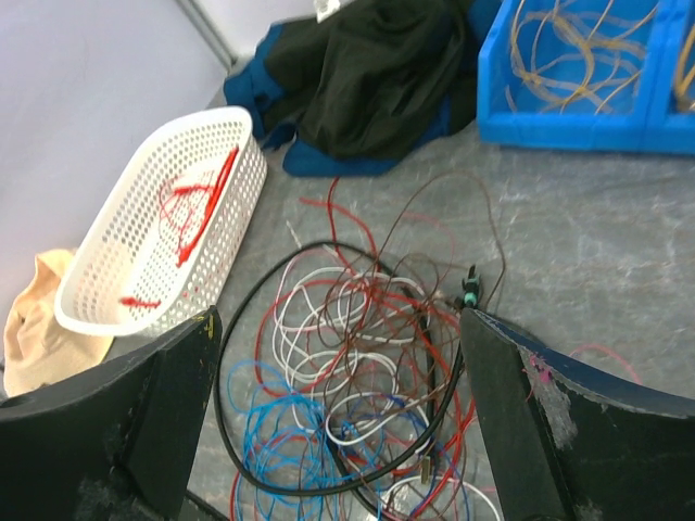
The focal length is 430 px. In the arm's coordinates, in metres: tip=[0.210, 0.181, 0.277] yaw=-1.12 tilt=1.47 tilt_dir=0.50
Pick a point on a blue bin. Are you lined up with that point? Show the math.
Blue bin: pixel (515, 116)
Going straight down, the gripper lands at: (477, 448)
Offset right in the picture ≈ 0.103 m
Offset up in the picture ≈ 0.298 m
Picture right, in the arm's axes = (cos(yaw), sin(yaw)) = (cos(-1.12), sin(-1.12)) = (0.436, -0.900)
Picture up, in the arm's axes = (-sin(yaw), cos(yaw)) = (0.900, 0.436)
Move = offset right * picture right + offset up * picture up = 0.103 * (0.436, -0.900) + 0.298 * (0.900, 0.436) = (0.313, 0.037) m
Target = tip + move = (0.210, 0.181) + (0.313, 0.037) = (0.523, 0.218) m
Length of the move = sqrt(0.313^2 + 0.037^2) = 0.315 m
Lined up (within 0.02 m)? 0.315 >= 0.02, so no
